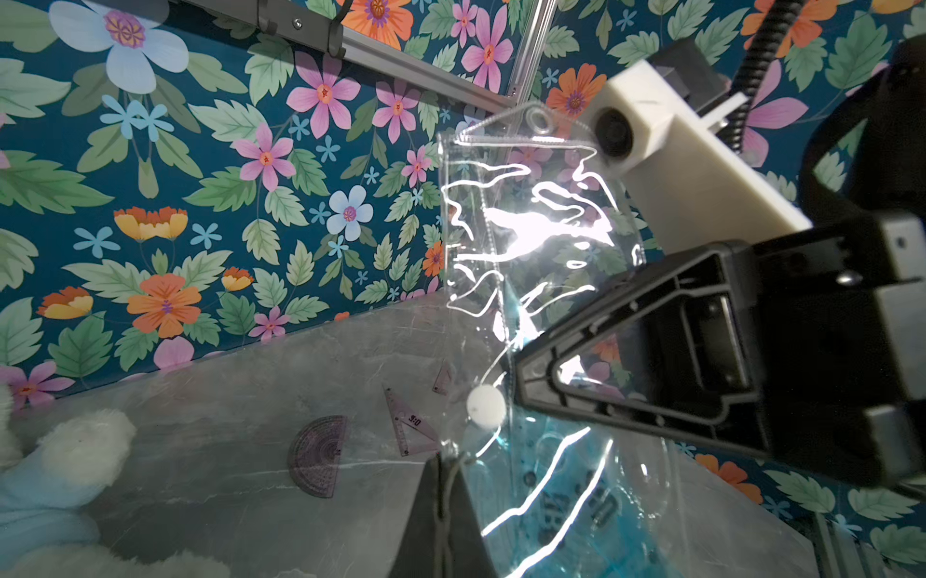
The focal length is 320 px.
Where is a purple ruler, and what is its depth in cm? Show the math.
Pixel: (313, 458)
Edge pixels: (306, 492), (322, 417)
Size in the image = √((322 - 306)² + (492 - 417)²) = 77 px
Real size ≈ 8.5 cm
Distance from the camera = focal length × real size / size in the image = 320 × 8.5 / 77 = 35.3 cm
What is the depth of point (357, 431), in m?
0.41
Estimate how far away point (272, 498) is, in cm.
32.5
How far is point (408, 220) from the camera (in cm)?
64.1
